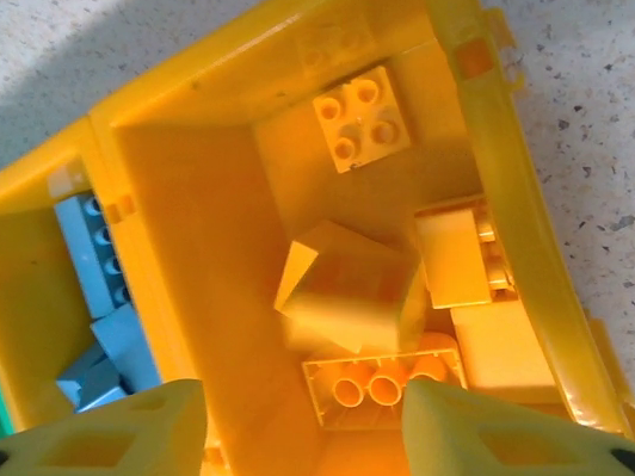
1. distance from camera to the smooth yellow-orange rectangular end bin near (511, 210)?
10.1 cm
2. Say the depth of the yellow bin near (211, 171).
17.8 cm
